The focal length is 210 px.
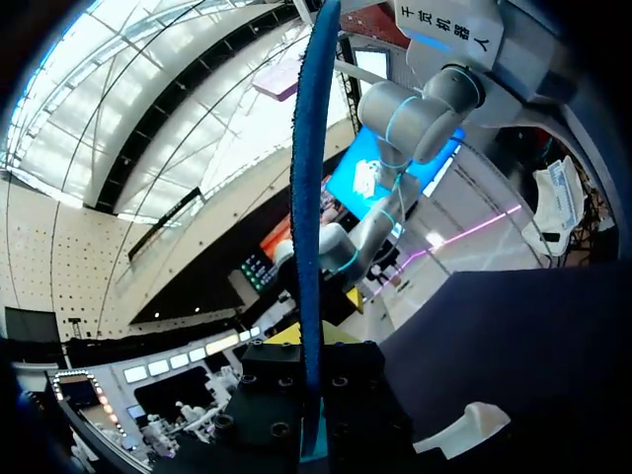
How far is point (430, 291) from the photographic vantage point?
331.1 centimetres

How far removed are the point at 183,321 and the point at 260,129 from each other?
22.761ft

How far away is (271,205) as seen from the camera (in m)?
6.493

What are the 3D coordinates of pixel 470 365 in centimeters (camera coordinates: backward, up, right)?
(-28.4, -25.7, 32.5)

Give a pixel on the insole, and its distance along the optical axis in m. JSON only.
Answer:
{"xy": [308, 198], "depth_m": 0.054}

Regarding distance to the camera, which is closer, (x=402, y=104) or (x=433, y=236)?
(x=402, y=104)

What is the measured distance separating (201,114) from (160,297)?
5.849 m

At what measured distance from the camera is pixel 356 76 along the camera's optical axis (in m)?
1.675

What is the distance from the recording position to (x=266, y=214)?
6659 mm

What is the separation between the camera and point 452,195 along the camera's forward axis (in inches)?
134.22

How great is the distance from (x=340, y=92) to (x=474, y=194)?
3.978m

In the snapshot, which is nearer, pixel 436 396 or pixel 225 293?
pixel 436 396

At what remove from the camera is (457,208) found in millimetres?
3560

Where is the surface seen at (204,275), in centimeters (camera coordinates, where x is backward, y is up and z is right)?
(-666.3, -117.5, -388.3)

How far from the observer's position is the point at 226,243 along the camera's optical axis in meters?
6.447

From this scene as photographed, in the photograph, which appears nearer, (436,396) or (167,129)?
(436,396)

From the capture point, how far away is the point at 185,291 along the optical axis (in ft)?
20.972

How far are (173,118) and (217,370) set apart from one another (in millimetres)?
6948
